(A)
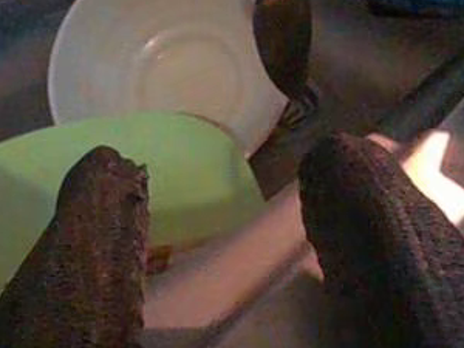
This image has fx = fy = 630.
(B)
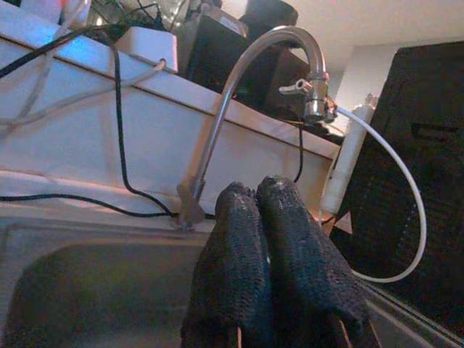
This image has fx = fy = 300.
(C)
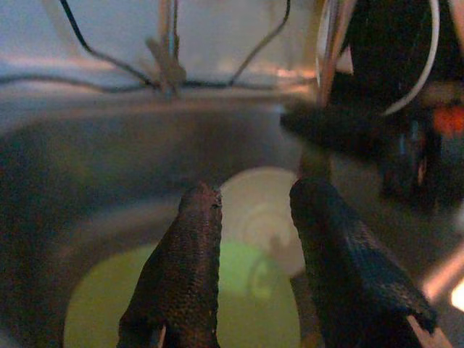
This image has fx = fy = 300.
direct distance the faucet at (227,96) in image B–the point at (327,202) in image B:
342mm
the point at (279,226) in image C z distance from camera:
446mm
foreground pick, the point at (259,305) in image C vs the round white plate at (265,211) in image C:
The point at (259,305) in image C
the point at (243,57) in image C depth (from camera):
574mm
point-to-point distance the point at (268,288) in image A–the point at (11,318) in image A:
52mm
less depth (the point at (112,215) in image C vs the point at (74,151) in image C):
The point at (74,151) in image C
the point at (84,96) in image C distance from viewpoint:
394mm
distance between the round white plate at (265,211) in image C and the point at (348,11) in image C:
368mm
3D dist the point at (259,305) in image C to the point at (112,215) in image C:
236mm
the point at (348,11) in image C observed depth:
495mm
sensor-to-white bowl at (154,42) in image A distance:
434mm
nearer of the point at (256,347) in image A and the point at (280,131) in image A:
The point at (256,347) in image A
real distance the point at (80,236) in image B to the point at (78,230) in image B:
13mm
